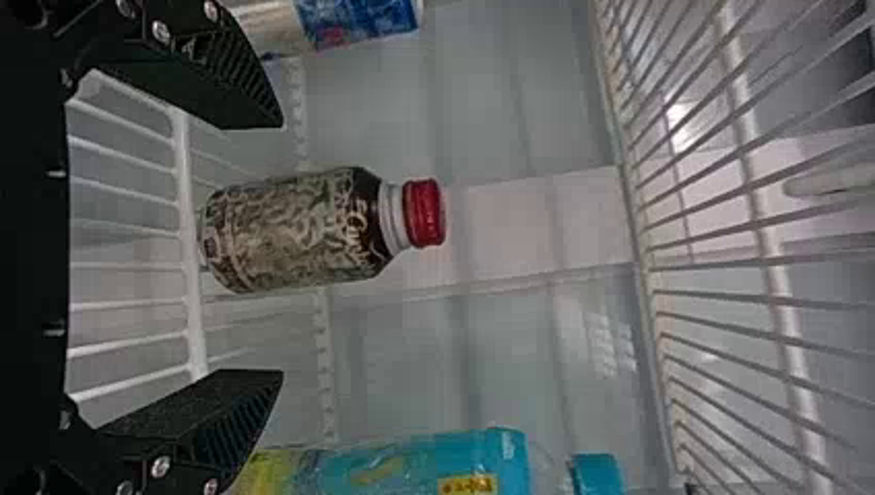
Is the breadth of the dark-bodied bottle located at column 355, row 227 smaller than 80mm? Yes
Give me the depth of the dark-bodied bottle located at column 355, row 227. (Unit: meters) 0.229m
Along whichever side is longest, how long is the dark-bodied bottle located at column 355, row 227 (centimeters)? 12.9cm
